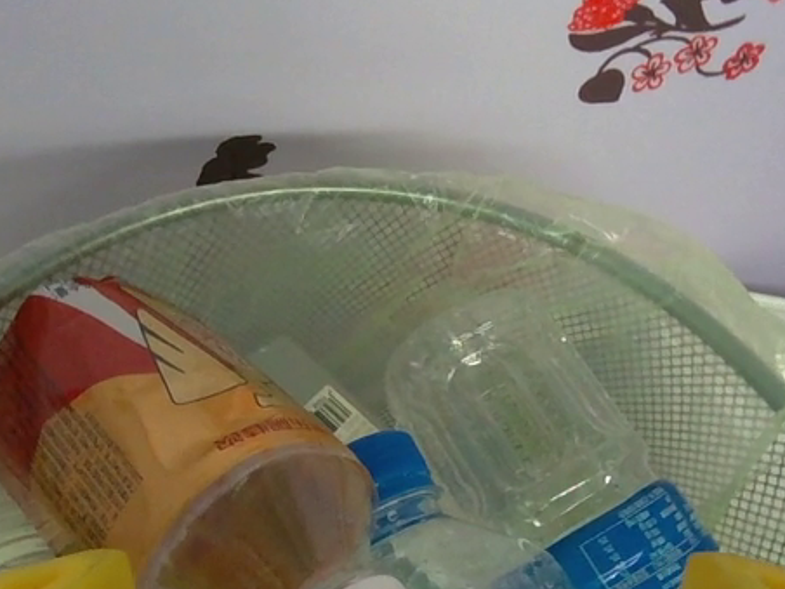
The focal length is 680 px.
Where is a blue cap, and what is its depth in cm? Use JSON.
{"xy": [391, 456], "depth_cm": 17.1}
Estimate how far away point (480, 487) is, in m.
0.191
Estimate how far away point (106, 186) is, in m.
0.279
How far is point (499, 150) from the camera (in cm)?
33.4
